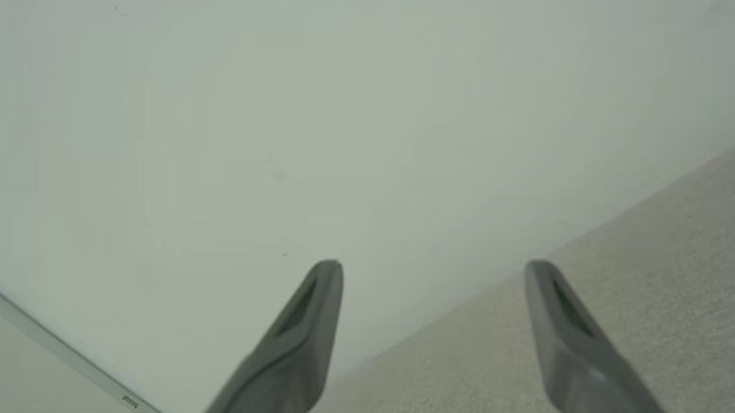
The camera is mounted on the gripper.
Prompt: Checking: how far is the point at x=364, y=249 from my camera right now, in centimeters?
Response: The point at x=364, y=249 sits about 72.5 centimeters away.

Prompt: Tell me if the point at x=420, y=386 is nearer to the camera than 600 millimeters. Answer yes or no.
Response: yes

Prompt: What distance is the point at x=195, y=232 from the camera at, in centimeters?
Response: Approximately 81.3 centimeters.

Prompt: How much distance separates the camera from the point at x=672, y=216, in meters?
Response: 0.342 meters.

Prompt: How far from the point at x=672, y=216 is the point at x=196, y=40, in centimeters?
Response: I'd say 61.0 centimeters.

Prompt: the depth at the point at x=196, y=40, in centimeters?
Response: 66.2 centimeters or so.

